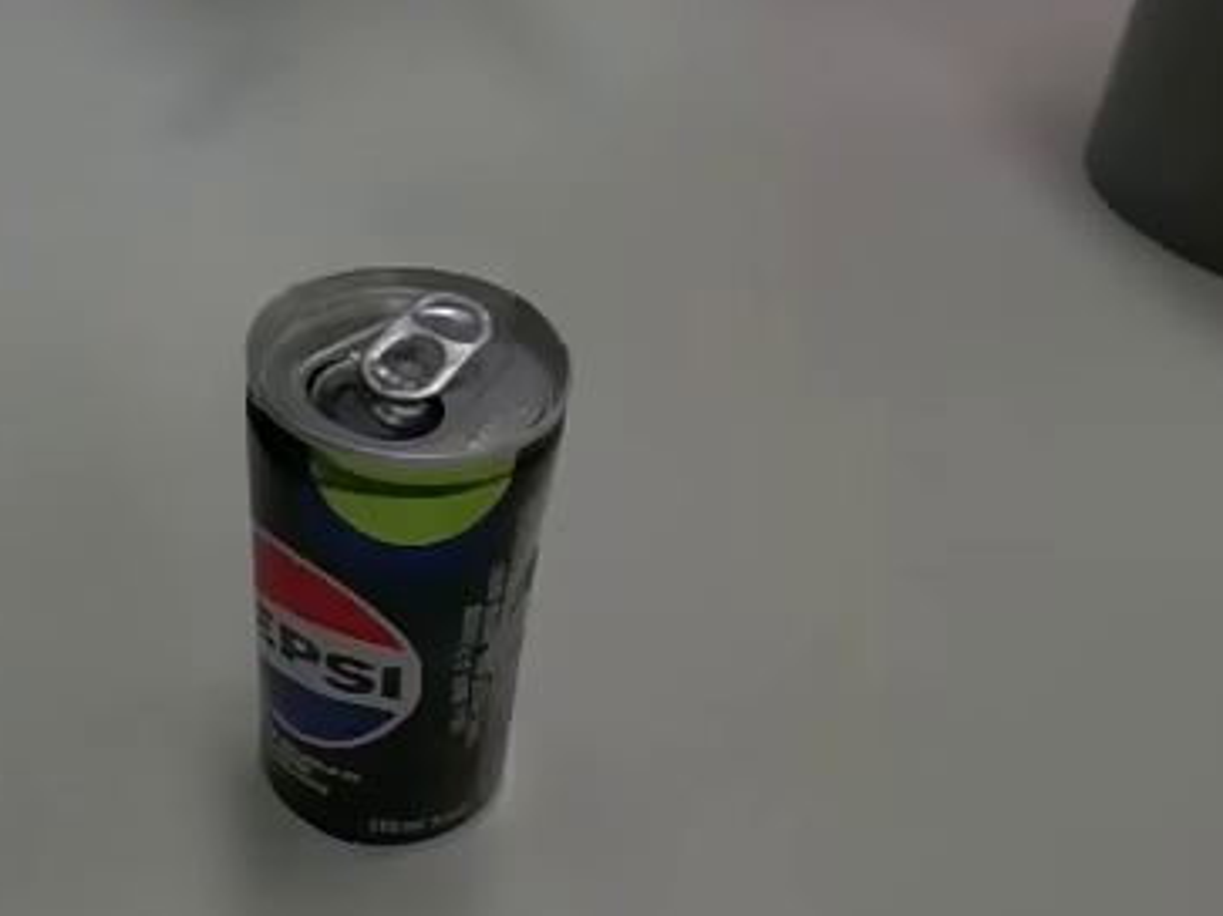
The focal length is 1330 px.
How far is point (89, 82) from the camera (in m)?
0.476
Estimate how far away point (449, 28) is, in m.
0.541
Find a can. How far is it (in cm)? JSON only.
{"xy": [395, 466], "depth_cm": 19.4}
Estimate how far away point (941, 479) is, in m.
0.363
